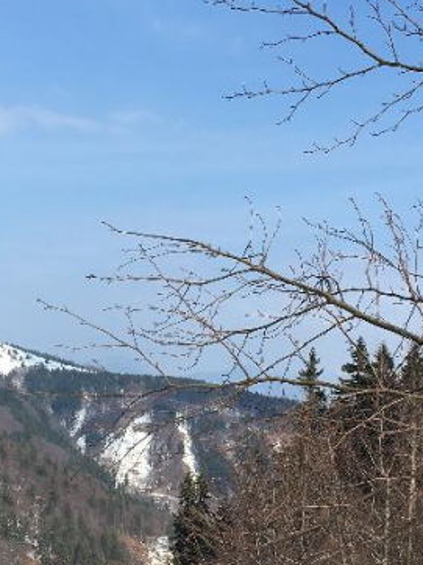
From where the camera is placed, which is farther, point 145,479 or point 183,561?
point 183,561

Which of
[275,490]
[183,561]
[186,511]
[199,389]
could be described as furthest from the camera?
[183,561]

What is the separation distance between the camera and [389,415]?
9.46ft

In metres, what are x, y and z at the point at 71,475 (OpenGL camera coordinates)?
(-0.39, -0.53, -2.50)

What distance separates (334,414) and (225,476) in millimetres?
7055

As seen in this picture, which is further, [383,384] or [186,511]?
[186,511]

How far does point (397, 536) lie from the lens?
113 inches

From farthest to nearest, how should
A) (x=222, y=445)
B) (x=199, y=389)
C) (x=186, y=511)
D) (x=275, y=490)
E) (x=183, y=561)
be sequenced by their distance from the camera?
(x=183, y=561) → (x=186, y=511) → (x=275, y=490) → (x=222, y=445) → (x=199, y=389)

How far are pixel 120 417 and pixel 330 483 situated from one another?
125 cm

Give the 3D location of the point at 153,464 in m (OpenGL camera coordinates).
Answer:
(-0.20, -0.63, -3.15)

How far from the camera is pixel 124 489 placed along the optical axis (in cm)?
291

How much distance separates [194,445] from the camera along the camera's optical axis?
3.13 metres

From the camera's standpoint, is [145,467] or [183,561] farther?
[183,561]

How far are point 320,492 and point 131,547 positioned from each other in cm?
1014

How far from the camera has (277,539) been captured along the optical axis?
9.30ft

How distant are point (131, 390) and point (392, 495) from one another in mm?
1185

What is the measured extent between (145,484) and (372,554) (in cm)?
1228

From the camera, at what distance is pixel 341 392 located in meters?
2.78

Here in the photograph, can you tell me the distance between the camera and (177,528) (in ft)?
71.2

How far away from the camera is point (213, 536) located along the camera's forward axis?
11.2m

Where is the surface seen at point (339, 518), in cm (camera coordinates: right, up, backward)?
(46, -85, -328)

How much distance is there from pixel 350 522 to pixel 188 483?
28.6 inches

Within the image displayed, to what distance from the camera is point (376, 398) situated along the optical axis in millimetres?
2930
